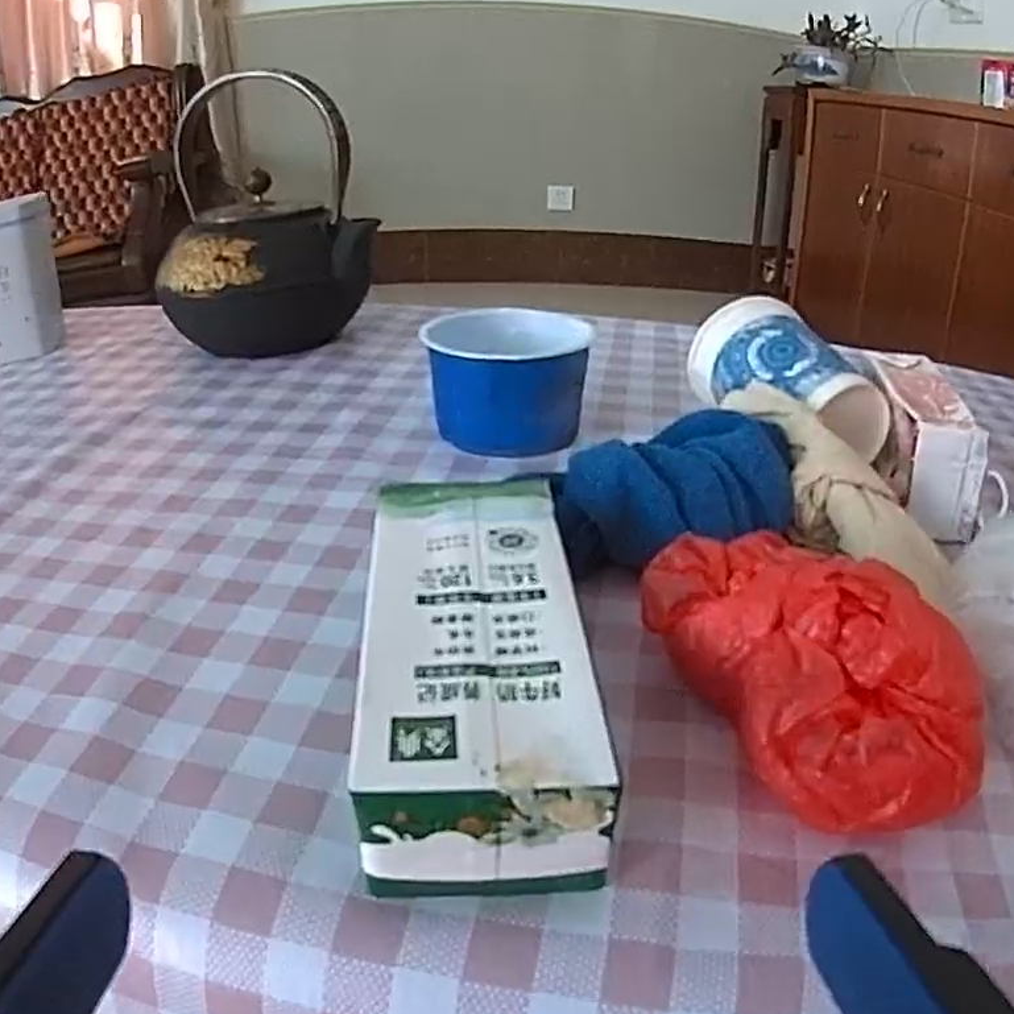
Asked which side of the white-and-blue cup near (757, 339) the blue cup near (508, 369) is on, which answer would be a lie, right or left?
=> right
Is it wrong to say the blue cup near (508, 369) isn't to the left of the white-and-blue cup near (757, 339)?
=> yes
